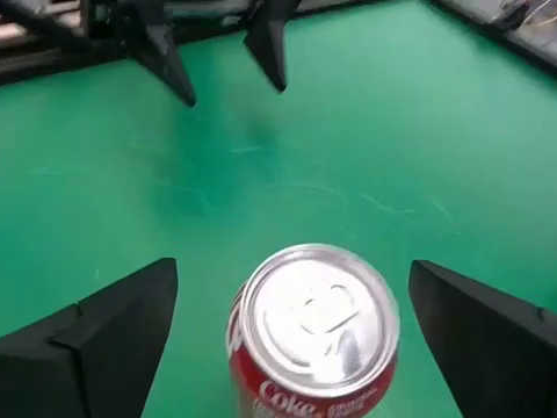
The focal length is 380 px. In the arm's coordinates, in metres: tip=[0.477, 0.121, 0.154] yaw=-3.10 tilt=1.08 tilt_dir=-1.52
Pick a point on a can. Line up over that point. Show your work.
Can: pixel (311, 330)
Spot straight below the gripper: (285, 409)
Offset right in the image: about 0.005 m
Offset up in the image: about -0.010 m, after correcting for the viewing angle (in raw pixels, the point is above the landing spot)
Image right, in the arm's axes = (cos(yaw), sin(yaw)) = (cos(-3.10), sin(-3.10)) = (-0.999, -0.042)
Image up, in the arm's axes = (-sin(yaw), cos(yaw)) = (0.042, -0.999)
Move = offset right * image right + offset up * image up = 0.005 * (-0.999, -0.042) + (-0.010) * (0.042, -0.999) = (-0.005, 0.010) m
Goal = tip + move = (0.477, 0.121) + (-0.005, 0.010) = (0.472, 0.131) m
Length of the move = sqrt((-0.005)^2 + 0.010^2) = 0.011 m
Lined up already (within 0.02 m)? 0.011 < 0.02, so yes
